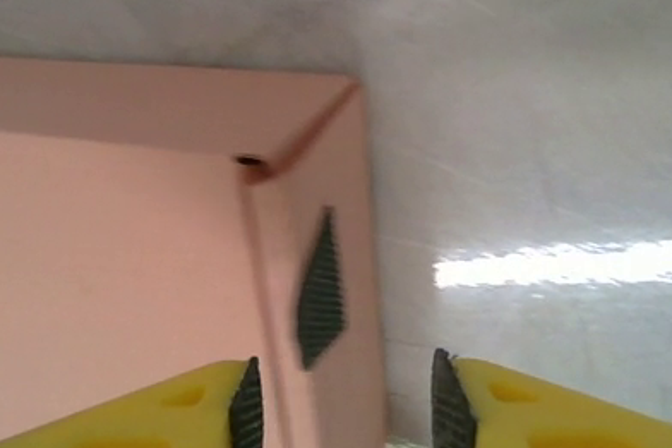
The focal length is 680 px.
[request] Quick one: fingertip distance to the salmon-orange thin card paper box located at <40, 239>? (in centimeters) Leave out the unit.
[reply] 7.3
